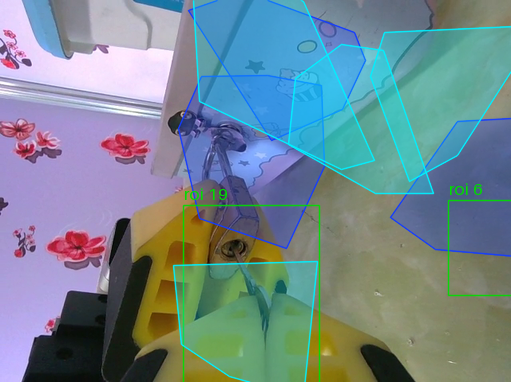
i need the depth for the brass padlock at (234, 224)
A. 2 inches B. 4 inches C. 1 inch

B. 4 inches

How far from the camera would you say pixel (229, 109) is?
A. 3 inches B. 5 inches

B. 5 inches

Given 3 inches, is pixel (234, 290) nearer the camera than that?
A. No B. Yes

A. No

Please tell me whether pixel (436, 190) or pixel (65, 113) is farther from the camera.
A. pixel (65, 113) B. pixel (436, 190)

A. pixel (65, 113)

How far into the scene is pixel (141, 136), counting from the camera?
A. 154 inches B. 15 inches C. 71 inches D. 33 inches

D. 33 inches

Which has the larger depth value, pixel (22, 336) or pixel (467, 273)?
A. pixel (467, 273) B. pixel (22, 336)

B. pixel (22, 336)

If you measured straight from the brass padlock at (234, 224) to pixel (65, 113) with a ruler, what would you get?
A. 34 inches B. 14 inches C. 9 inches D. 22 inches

A. 34 inches

